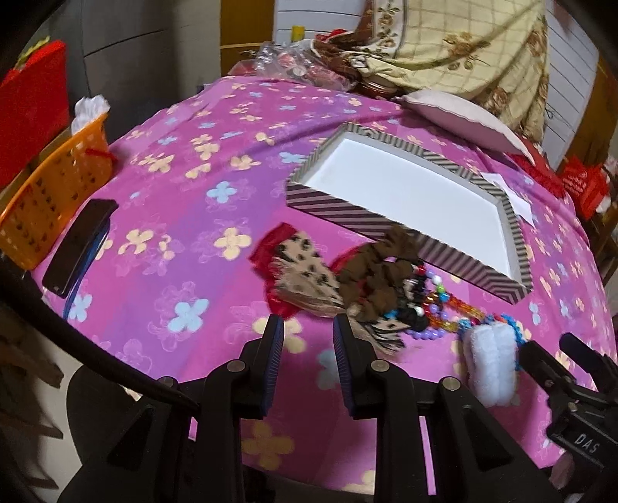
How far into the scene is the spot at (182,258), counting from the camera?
Its depth is about 22.2 cm.

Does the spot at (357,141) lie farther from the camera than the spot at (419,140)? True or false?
False.

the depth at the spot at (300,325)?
19.5 cm or so.

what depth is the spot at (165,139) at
The spot at (165,139) sits about 37.6 cm away.

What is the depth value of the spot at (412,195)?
Maybe 31.5 cm.

